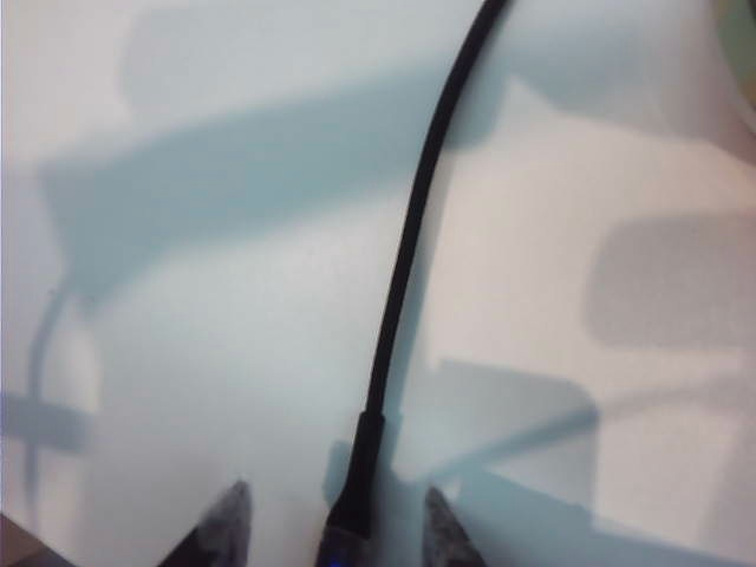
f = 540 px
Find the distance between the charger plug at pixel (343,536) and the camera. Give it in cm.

11.4 cm

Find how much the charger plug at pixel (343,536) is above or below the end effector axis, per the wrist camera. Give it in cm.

Down by 2.4 cm

